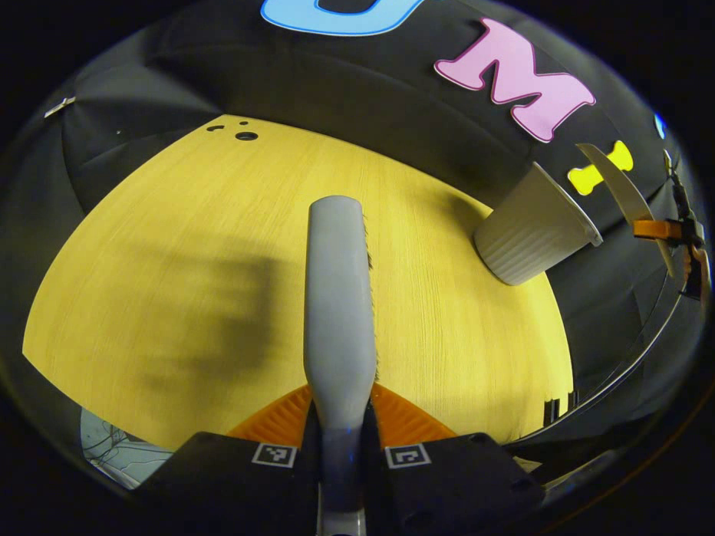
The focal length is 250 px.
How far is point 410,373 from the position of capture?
10.75 inches

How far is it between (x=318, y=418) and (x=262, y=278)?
215mm

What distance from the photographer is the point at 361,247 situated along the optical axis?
0.451 ft

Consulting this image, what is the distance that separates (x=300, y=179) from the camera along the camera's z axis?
0.421 metres

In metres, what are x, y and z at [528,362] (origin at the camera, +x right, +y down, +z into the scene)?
(0.345, 0.207, 0.366)

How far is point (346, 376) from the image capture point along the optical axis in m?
0.100

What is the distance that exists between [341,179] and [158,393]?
0.500 meters

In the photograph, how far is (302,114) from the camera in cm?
51.8

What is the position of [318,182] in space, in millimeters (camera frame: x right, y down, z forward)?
(-72, -186, 436)

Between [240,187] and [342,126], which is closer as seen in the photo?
[240,187]

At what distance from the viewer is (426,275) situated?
0.388 meters

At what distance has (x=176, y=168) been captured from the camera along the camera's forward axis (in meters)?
0.327

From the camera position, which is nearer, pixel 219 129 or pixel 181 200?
pixel 181 200

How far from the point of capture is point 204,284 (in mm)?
242

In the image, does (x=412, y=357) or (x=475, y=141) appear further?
(x=475, y=141)

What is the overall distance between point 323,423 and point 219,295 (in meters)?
0.210

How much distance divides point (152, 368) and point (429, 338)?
0.342 m

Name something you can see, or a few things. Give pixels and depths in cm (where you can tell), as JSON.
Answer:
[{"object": "grey broom", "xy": [336, 292], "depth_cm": 11.9}, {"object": "dustpan", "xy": [617, 185]}, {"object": "white ribbed garbage bin", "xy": [532, 226], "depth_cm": 35.8}, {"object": "yellow table", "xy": [182, 247], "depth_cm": 25.5}]
